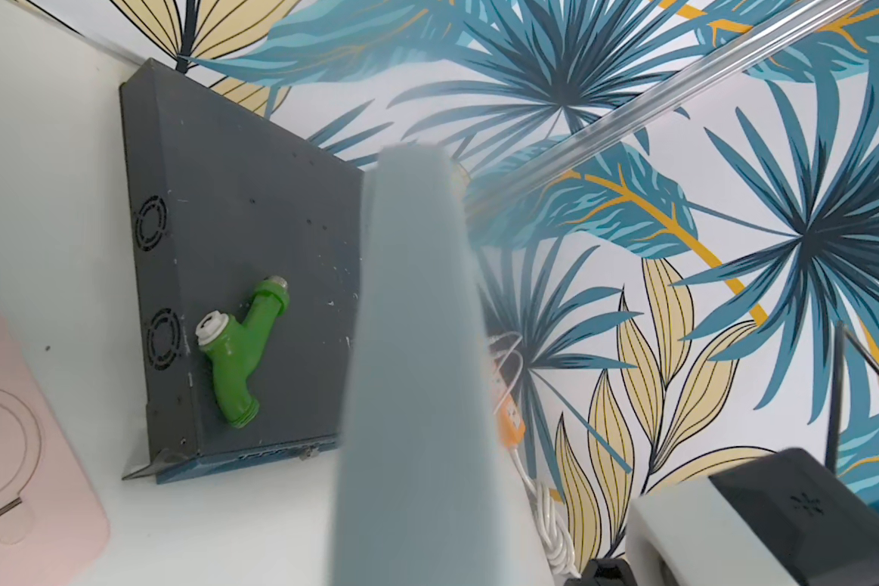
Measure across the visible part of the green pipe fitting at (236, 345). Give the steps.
True size: about 4.3 cm
Edge pixels: (195, 334), (263, 353)
Apparent size = sqrt((263 - 195)^2 + (353 - 334)^2) = 71 px
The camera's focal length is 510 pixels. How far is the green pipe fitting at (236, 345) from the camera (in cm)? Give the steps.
Depth = focal length * true size / apparent size = 510 * 4.3 / 71 = 30.9 cm
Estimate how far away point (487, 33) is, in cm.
57.0
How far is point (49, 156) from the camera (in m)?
0.34
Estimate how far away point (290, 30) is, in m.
0.48
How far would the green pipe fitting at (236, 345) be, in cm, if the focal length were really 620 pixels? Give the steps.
Depth = focal length * true size / apparent size = 620 * 4.3 / 71 = 37.5 cm
